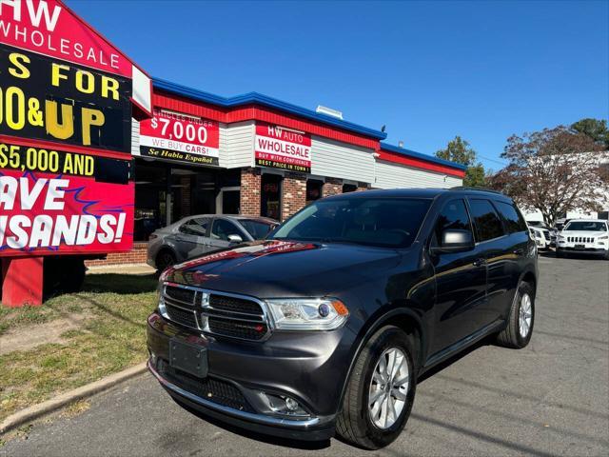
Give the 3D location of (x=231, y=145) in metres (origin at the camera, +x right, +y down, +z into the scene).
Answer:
(-2.21, -2.53, 14.13)

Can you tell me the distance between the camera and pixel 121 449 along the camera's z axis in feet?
10.2

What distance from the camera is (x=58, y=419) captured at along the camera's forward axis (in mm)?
3531

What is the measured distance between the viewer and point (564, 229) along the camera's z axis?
20297 millimetres

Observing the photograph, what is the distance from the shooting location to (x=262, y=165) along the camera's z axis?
14016 mm

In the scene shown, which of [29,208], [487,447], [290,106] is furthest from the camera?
[290,106]

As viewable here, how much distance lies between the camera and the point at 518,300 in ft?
17.3

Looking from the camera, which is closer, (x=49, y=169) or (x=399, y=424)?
(x=399, y=424)

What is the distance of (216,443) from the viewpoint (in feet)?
10.4

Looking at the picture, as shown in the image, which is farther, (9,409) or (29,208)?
(29,208)

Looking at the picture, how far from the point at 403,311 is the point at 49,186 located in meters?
5.18

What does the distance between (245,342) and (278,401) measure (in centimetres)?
38

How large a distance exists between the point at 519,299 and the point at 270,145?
33.5ft

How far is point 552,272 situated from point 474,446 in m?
12.7

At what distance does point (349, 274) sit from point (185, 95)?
1103 centimetres

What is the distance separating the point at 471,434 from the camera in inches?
133

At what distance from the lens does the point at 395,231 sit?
12.6ft

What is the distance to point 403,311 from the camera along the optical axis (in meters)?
3.15

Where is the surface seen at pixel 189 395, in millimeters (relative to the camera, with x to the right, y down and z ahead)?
(-727, 1059, 2949)

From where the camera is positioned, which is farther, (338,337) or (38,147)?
(38,147)

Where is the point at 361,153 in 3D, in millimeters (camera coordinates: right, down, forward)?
(2255, -2976, 18531)

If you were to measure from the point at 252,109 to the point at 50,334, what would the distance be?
379 inches

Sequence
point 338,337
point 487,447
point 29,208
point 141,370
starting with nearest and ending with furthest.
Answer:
point 338,337 < point 487,447 < point 141,370 < point 29,208
